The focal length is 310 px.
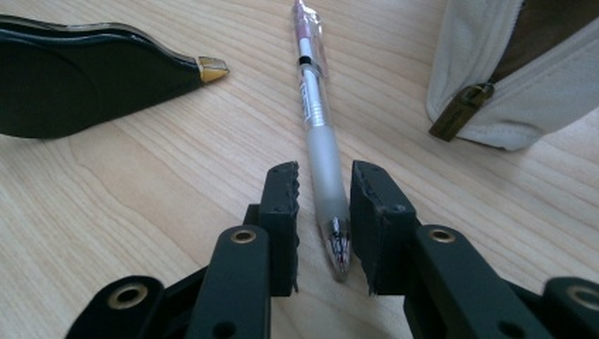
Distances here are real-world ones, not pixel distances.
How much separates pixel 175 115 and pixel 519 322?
13.9cm

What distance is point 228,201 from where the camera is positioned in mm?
117

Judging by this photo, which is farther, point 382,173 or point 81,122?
point 81,122

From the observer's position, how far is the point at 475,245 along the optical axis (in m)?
0.104

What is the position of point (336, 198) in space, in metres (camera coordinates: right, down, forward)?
(0.011, 0.009, 0.092)

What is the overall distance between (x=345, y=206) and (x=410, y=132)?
5.8 cm

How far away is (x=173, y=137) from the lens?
0.134m

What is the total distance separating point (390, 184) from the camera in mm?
81

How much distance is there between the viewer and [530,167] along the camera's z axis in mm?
119

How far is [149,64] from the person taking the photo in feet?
0.417

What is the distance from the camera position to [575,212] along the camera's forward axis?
0.358ft

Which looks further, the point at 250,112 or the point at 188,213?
the point at 250,112

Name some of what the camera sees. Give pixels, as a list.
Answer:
- clear pen (318, 120)

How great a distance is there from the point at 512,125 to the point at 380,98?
0.053 meters

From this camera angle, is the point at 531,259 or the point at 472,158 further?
the point at 472,158

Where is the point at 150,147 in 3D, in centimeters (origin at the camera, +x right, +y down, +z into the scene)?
(-6.4, -0.9, 13.2)

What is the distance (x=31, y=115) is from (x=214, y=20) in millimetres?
104

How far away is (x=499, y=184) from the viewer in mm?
116
